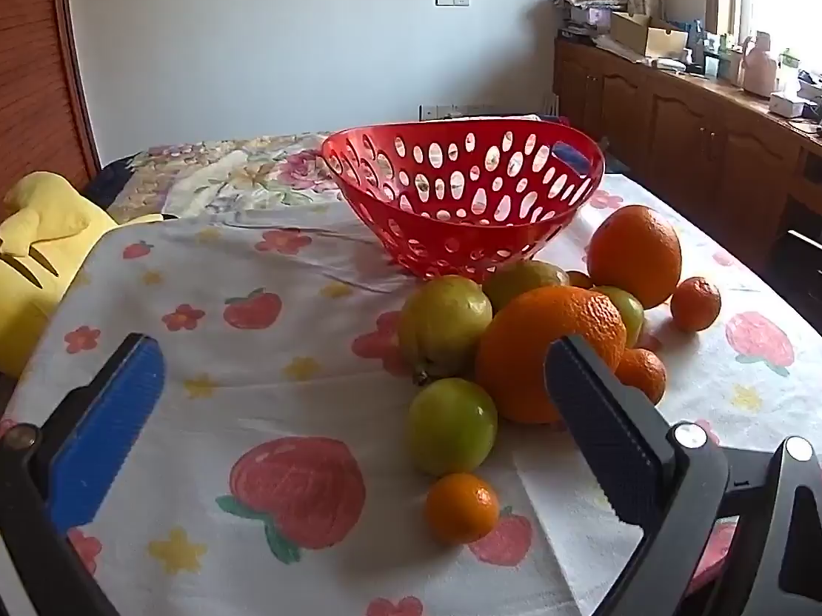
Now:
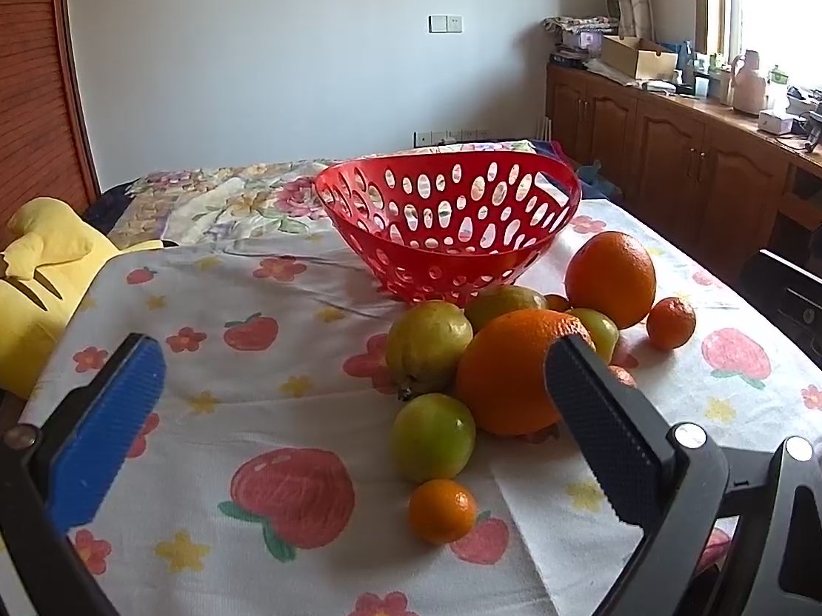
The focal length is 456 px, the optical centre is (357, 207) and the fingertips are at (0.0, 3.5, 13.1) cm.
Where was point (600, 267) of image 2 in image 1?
[625, 243]
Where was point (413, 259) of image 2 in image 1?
[427, 231]
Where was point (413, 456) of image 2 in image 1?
[430, 447]
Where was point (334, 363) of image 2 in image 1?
[342, 343]
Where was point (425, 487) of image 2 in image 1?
[443, 482]
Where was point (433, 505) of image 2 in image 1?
[452, 501]
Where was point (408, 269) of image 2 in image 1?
[421, 242]
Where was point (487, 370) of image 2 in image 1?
[509, 352]
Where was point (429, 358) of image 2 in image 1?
[447, 338]
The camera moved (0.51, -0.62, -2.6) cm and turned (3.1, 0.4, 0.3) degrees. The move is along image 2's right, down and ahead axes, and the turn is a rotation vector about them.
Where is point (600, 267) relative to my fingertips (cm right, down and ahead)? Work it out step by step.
Match in image 1: (625, 243)
Lens distortion: too large to triangulate
Depth ≈ 31.7 cm
Right of the camera ≈ 19.0 cm
Down from the camera ≈ 4.7 cm
Offset = (right, down, depth) − fingertips = (19.0, 4.7, 31.7) − (0.0, 3.5, 13.1) = (19.0, 1.2, 18.6) cm
Is that point where the fingertips would close? no
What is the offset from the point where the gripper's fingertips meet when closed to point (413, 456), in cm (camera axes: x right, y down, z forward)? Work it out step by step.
Match in image 1: (430, 447)
Lens distortion: too large to triangulate
Depth ≈ 22.3 cm
Right of the camera ≈ 3.1 cm
Down from the camera ≈ 13.7 cm
Offset = (right, down, depth) − fingertips = (3.1, 13.7, 22.3) − (0.0, 3.5, 13.1) = (3.1, 10.2, 9.2) cm
Is that point where the fingertips would close? no
